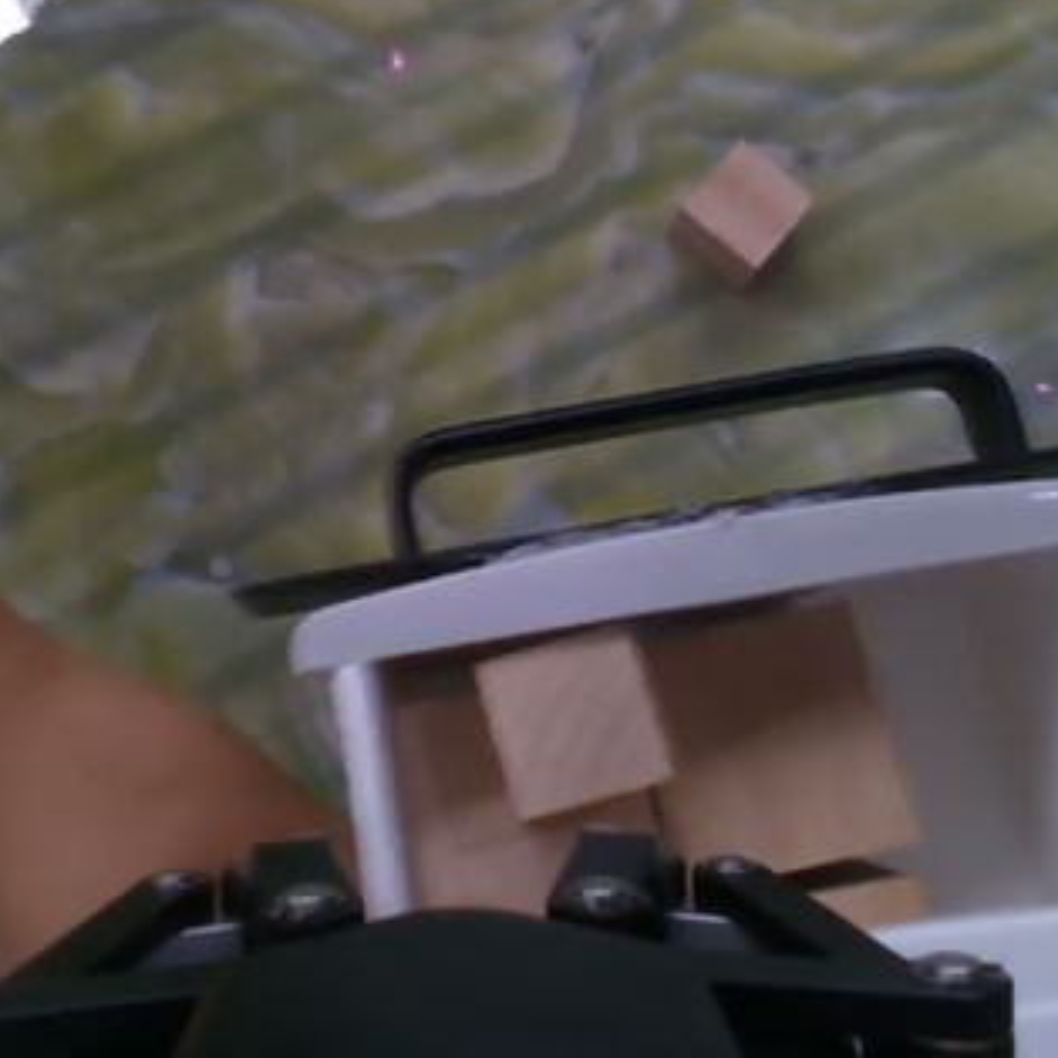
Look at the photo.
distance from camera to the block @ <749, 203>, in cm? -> 46.7
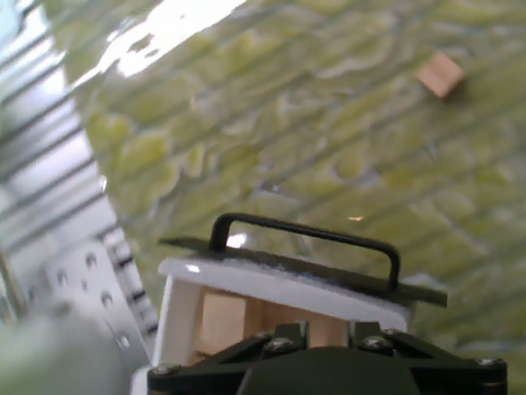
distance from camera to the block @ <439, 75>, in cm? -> 44.0
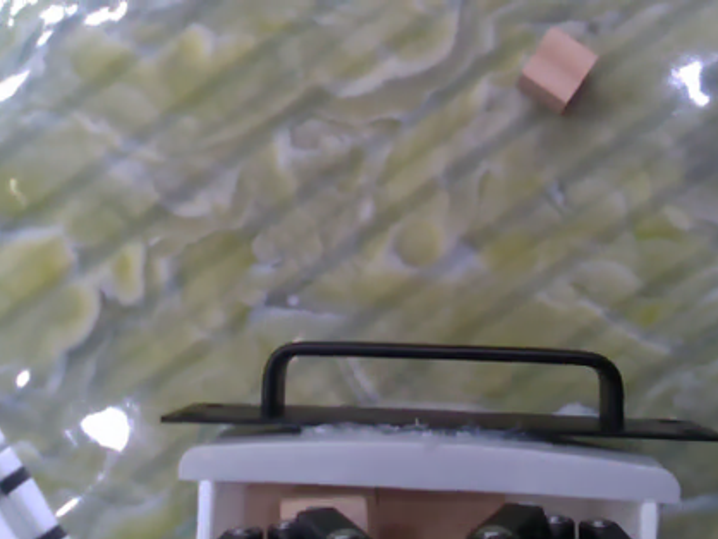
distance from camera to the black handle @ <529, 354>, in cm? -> 29.4
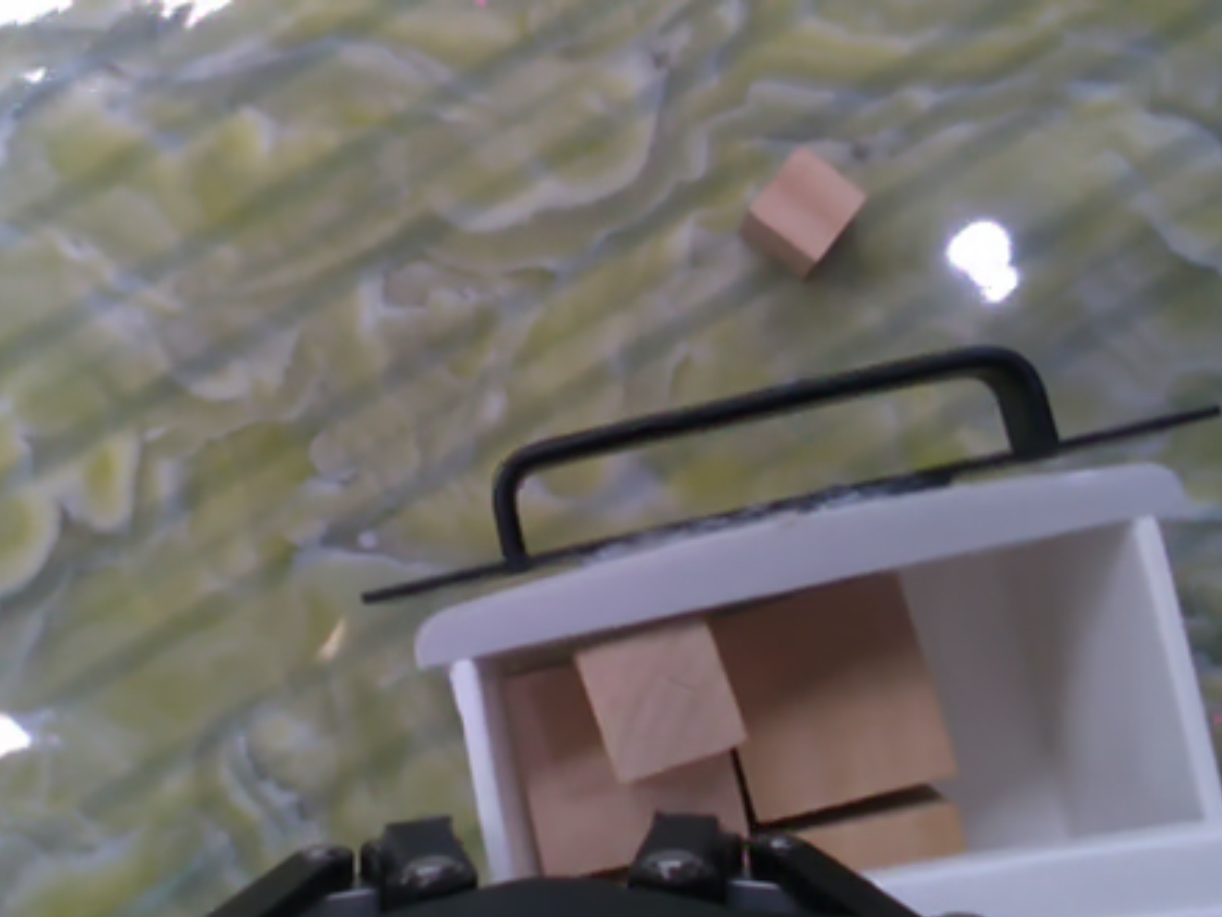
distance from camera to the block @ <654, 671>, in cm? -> 30.0
